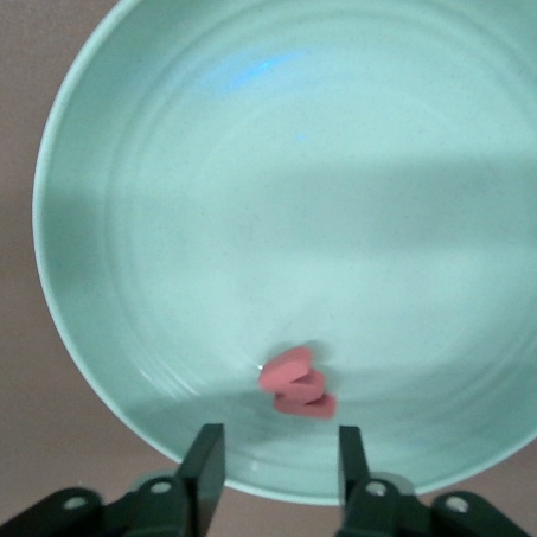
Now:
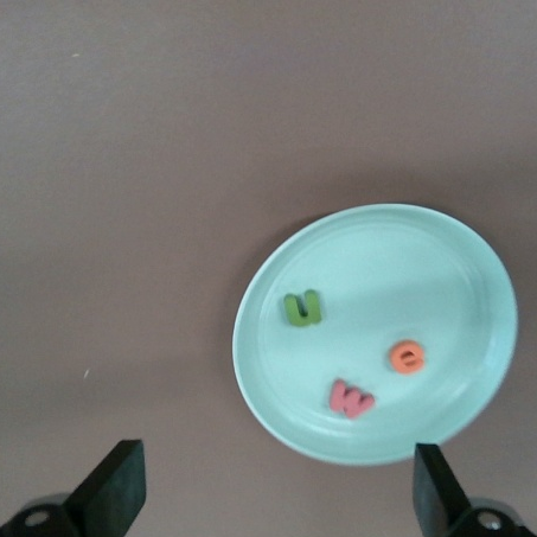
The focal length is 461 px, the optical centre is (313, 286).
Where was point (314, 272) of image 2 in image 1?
[227, 106]
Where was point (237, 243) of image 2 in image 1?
[70, 22]
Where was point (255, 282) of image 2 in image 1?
[70, 87]
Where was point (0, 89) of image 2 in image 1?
out of view
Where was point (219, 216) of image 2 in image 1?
out of view
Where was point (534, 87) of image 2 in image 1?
out of view
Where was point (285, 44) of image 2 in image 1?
out of view
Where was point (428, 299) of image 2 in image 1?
[461, 202]
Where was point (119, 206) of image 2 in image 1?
out of view
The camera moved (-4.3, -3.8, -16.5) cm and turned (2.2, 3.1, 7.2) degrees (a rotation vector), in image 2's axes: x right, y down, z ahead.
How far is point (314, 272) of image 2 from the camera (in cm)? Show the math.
Match in image 1: (227, 106)
Lens distortion: small
Without the rotation = (227, 106) rotated by (-2.2, -3.1, -7.2) degrees = (181, 138)
Shift in y = 138 − 272 = -134 px
Pixels from centre = 138 − 286 = -148 px
Depth = (focal length × move down − pixels from centre × move ahead) ÷ shift = (461 × (-3.8) − (-148) × (-16.5)) ÷ (-134) = (-1751.8 − 2442) ÷ (-134) = -4193.8 ÷ (-134) = 31.3 cm
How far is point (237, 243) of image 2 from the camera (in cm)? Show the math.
Match in image 1: (70, 22)
Lens distortion: small
Without the rotation = (70, 22) rotated by (-2.2, -3.1, -7.2) degrees = (12, 71)
Shift in x = 12 − 237 = -225 px
Pixels from centre = 12 − 313 = -301 px
Depth = (focal length × move right − pixels from centre × move ahead) ÷ shift = (461 × (-4.3) − (-301) × (-16.5)) ÷ (-225) = (-1982.3 − 4966.5) ÷ (-225) = -6948.8 ÷ (-225) = 30.9 cm
